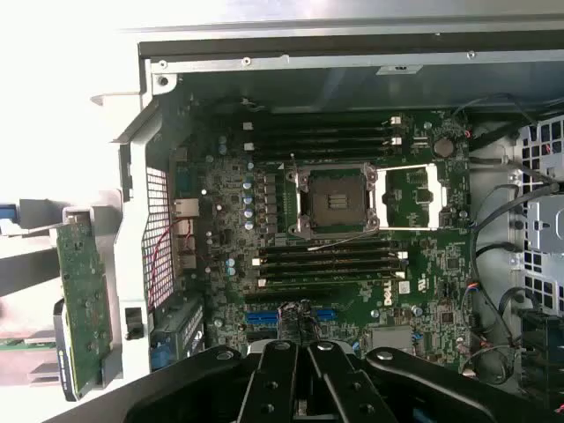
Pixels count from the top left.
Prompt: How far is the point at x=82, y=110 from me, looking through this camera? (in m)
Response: The point at x=82, y=110 sits about 0.368 metres away.

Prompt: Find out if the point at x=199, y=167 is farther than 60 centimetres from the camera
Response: nope

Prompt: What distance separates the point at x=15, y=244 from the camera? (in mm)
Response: I'd estimate 365 millimetres.

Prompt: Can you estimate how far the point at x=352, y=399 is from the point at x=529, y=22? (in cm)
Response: Somewhere around 24.9 centimetres.

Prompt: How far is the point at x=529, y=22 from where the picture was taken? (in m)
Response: I'd say 0.211 metres.

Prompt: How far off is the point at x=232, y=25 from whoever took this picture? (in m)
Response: Somewhere near 0.205 metres.

